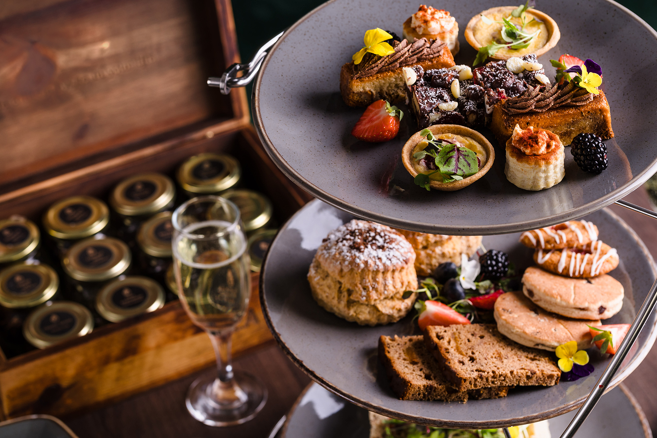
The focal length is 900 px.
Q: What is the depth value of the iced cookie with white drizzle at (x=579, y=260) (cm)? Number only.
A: 55.3
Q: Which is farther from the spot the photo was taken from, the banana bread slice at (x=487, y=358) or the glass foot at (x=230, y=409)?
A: glass foot
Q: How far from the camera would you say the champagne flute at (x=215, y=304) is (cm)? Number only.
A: 66.2
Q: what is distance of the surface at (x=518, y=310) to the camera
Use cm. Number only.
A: 54.5
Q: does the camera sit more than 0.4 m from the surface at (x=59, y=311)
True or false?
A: true
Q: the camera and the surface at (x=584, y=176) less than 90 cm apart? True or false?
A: true
